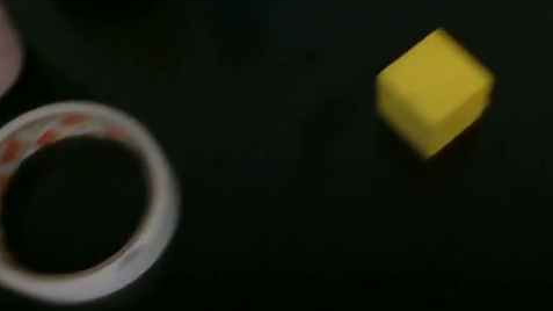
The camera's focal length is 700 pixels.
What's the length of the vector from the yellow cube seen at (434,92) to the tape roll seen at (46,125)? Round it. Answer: The distance of the yellow cube seen at (434,92) from the tape roll seen at (46,125) is about 19 cm.
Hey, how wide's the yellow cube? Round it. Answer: To fit around the yellow cube, the fingers should spread 5 cm.
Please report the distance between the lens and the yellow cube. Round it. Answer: The yellow cube lies at roughly 32 cm from the camera.
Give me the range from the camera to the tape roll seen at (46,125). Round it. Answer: The estimated depth of the tape roll seen at (46,125) from the camera is 35 cm.
